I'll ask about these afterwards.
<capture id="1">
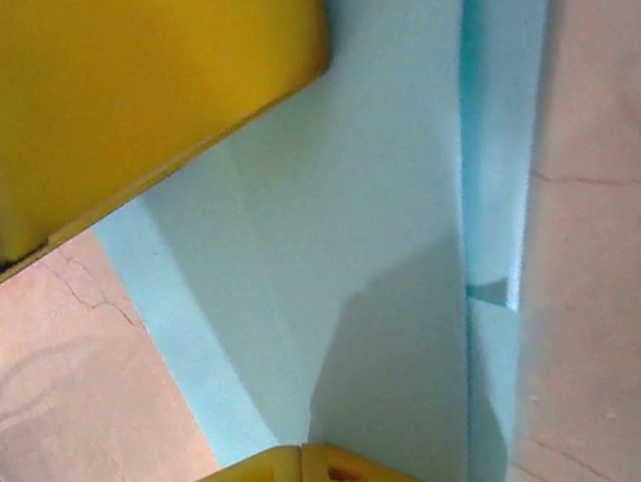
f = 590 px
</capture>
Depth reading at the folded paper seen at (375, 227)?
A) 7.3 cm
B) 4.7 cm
A)
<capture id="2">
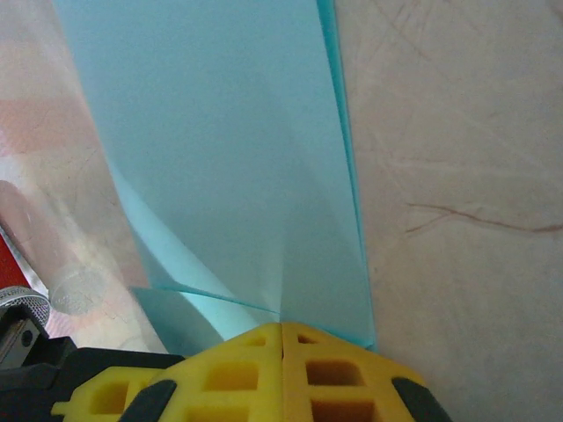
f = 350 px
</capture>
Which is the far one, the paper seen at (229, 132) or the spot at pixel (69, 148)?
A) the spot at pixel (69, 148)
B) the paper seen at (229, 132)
A)
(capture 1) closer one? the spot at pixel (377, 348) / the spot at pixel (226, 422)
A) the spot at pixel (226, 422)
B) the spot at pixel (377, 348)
B)
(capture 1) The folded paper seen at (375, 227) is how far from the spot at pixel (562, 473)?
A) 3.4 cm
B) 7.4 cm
A)
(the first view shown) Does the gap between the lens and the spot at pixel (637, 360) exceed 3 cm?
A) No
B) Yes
B)
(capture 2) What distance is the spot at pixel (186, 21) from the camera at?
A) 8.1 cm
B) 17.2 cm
A)
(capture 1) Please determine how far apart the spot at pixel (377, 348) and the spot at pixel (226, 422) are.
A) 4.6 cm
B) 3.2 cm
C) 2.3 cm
A)
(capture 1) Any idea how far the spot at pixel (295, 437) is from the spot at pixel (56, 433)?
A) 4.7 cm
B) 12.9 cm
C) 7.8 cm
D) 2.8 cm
B)
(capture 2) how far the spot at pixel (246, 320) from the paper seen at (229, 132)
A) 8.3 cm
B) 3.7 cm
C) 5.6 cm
C)
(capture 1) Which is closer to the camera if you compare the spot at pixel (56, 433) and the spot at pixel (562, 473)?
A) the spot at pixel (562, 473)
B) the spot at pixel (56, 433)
A)
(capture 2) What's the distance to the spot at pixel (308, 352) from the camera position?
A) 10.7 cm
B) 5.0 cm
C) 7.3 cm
C)
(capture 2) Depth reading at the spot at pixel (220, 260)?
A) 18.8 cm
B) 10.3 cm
B)
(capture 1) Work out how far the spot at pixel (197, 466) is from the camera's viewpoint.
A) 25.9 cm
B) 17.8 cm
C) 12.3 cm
C)
